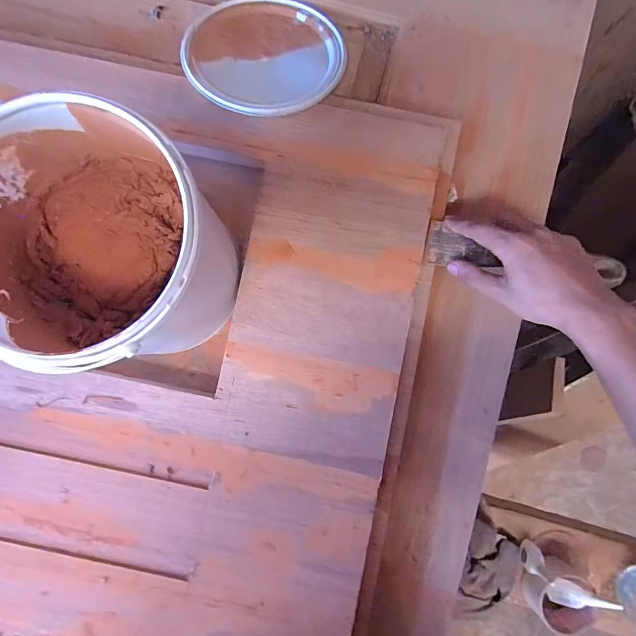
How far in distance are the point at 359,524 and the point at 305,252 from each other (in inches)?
11.07

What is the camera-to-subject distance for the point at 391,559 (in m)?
0.40

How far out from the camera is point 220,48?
42.7 cm

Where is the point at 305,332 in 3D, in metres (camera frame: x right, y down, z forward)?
(-0.013, 0.015, 0.396)

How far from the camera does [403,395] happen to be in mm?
396

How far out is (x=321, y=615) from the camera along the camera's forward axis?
0.38 m

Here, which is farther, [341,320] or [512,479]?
[512,479]

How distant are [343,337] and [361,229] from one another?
0.12 metres

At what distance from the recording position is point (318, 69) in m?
0.43

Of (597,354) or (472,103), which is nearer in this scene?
(597,354)

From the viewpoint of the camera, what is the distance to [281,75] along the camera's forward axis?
42.8 cm

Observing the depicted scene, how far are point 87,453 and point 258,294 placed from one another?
23.6 cm

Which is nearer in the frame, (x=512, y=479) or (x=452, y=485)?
(x=452, y=485)

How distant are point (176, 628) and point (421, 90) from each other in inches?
24.71

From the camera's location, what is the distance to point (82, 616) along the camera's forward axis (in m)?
0.38

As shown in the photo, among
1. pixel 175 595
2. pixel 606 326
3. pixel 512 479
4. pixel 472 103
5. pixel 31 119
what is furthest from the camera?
pixel 512 479

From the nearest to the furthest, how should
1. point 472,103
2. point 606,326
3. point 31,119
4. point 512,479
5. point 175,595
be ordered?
point 31,119
point 606,326
point 175,595
point 472,103
point 512,479

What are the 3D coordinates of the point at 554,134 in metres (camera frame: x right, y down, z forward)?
(0.262, -0.204, 0.429)

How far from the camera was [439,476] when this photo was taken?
41.1cm

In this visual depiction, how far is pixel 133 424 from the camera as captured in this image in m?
0.39

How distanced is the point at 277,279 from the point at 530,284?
0.774 feet

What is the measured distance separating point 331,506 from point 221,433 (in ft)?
0.44

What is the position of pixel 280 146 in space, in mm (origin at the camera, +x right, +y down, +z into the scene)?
(-40, -184, 408)
